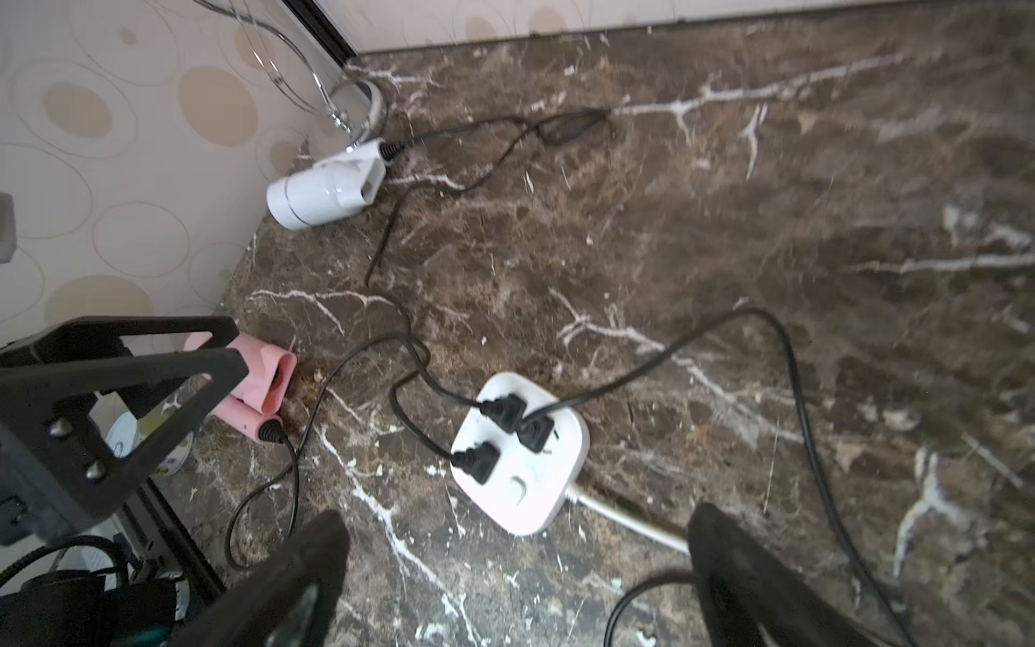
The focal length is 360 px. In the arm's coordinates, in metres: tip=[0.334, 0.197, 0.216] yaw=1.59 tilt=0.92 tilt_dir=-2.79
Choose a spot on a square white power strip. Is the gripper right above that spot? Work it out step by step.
Square white power strip: pixel (519, 497)
Where the gripper would land: (626, 497)
Error right in the picture ≈ -0.073 m
Error up in the picture ≈ -0.001 m
Picture right, in the arm's axes = (cos(yaw), sin(yaw)) = (cos(1.59), sin(1.59)) = (-0.019, 1.000)
Picture up, in the arm's axes = (-sin(yaw), cos(yaw)) = (-1.000, -0.019)
Move = error right * picture right + error up * picture up = -0.073 * (-0.019, 1.000) + (-0.001) * (-1.000, -0.019) = (0.002, -0.073) m
New position = tip + move = (0.334, 0.197) + (0.002, -0.073) = (0.336, 0.124) m
Distance to move = sqrt(0.002^2 + (-0.073)^2) = 0.073 m
Lined up (within 0.02 m)? 0.073 >= 0.02, so no
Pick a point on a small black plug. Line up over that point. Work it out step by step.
Small black plug: pixel (476, 461)
Where the gripper would land: (626, 497)
Error right in the picture ≈ -0.097 m
Error up in the picture ≈ 0.023 m
Picture right, in the arm's axes = (cos(yaw), sin(yaw)) = (cos(1.59), sin(1.59)) = (-0.019, 1.000)
Picture up, in the arm's axes = (-sin(yaw), cos(yaw)) = (-1.000, -0.019)
Move = error right * picture right + error up * picture up = -0.097 * (-0.019, 1.000) + 0.023 * (-1.000, -0.019) = (-0.021, -0.097) m
New position = tip + move = (0.334, 0.197) + (-0.021, -0.097) = (0.313, 0.100) m
Distance to move = sqrt((-0.021)^2 + (-0.097)^2) = 0.099 m
Lined up to begin with (within 0.02 m)? 0.099 >= 0.02, so no
